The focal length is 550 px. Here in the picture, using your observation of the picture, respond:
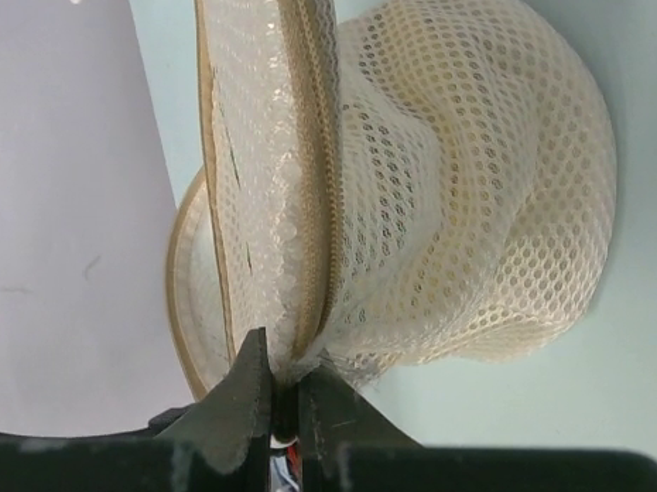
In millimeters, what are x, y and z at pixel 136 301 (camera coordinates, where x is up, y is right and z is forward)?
(-79, -270, 758)

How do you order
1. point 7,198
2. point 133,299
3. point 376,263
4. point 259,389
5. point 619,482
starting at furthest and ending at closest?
point 133,299, point 7,198, point 376,263, point 259,389, point 619,482

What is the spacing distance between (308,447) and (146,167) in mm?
740

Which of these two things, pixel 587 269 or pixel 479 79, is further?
pixel 587 269

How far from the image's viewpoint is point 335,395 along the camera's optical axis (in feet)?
0.32

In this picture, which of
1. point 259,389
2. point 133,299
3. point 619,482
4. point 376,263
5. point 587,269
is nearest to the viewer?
point 619,482

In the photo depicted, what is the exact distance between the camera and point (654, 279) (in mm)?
192

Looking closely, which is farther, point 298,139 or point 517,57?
point 517,57

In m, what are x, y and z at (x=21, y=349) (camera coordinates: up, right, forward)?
(-0.135, -0.400, 0.685)

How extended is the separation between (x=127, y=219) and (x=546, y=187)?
662 millimetres

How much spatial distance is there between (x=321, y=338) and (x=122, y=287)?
699 mm

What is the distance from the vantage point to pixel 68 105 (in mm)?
704

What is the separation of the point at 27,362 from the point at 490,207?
27.68 inches

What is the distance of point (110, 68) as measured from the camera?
729 mm

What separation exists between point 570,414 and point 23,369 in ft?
2.23

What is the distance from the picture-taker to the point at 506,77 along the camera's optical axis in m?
0.18

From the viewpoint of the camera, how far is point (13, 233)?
67.6 cm

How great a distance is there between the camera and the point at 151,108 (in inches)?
29.82

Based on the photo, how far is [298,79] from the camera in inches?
3.90

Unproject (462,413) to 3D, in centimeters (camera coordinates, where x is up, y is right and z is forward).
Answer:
(-9.1, 7.2, 29.8)

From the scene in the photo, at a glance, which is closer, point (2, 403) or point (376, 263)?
point (376, 263)

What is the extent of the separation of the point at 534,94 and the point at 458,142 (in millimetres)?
33

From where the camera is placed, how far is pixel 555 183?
0.606ft
